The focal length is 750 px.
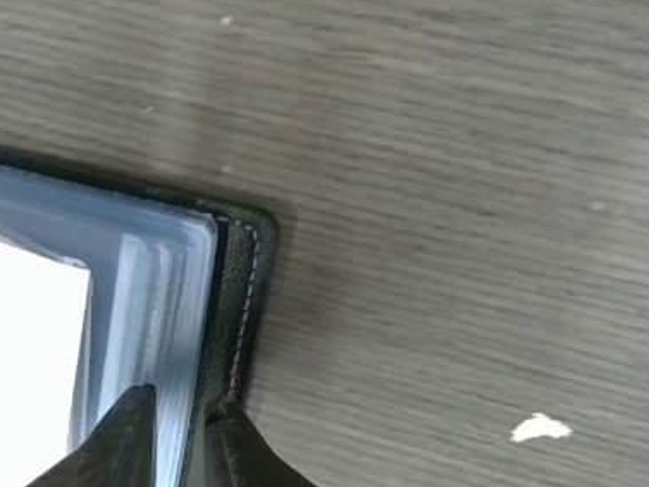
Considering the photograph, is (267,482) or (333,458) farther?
(333,458)

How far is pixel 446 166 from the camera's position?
5.35 inches

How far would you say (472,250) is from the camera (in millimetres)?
141

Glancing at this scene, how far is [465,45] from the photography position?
0.422 ft

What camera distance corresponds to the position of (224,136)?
137mm

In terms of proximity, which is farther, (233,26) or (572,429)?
(572,429)

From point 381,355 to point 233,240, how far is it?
0.123 feet

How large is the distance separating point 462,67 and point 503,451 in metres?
0.076

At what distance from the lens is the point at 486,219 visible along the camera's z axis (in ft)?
0.454

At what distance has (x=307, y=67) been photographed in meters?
0.132

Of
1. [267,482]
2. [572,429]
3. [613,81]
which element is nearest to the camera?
[267,482]

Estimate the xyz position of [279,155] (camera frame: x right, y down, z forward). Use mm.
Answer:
(-9, -16, 138)

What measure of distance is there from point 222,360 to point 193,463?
0.029 meters

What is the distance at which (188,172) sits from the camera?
14.1cm

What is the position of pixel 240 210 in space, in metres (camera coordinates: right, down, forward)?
(-0.016, -0.006, 0.140)

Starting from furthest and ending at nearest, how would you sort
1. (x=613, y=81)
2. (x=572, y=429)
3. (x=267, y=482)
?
1. (x=572, y=429)
2. (x=613, y=81)
3. (x=267, y=482)

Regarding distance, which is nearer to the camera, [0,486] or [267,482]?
[267,482]

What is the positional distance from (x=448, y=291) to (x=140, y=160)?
0.206 feet

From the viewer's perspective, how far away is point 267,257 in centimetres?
14.3

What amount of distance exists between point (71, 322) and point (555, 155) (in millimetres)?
90

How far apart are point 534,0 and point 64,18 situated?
0.079 meters

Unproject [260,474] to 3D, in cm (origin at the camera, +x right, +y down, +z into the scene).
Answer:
(-0.8, 3.0, 9.5)

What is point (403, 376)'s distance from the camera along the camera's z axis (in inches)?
5.95
